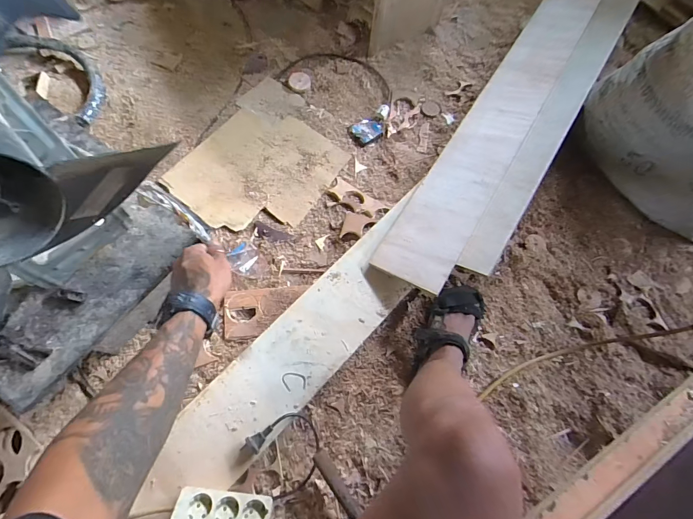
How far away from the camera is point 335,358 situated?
735 mm

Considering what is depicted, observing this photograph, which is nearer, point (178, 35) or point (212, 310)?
point (212, 310)

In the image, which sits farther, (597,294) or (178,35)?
(178,35)

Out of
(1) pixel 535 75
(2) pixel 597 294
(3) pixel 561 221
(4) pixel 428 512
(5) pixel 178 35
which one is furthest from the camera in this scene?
(5) pixel 178 35

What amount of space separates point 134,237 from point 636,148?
104.7 cm

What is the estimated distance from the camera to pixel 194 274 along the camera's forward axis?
1.467 ft

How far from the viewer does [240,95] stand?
1074 millimetres

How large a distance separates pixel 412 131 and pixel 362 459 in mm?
857

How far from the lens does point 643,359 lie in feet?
2.571

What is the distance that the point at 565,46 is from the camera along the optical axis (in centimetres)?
112.0

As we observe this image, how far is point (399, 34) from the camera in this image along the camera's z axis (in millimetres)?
1152

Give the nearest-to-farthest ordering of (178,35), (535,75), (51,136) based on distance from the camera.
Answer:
(51,136), (535,75), (178,35)

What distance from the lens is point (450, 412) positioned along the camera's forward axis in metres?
0.319

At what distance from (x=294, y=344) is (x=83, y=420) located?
0.473 metres

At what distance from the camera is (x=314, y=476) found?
68.9 cm

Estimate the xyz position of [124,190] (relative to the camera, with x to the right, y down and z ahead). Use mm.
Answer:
(-240, -75, 378)

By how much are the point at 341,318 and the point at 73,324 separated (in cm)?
46.3

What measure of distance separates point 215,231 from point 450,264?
1.832ft

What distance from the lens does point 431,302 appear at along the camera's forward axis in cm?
80.7

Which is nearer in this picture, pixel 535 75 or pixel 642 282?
pixel 642 282

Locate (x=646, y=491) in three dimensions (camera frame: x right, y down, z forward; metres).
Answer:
(0.245, 0.189, 0.300)

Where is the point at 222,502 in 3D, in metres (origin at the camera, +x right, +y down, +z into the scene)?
(-0.211, 0.410, 0.603)

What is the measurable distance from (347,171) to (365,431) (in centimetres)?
63.8
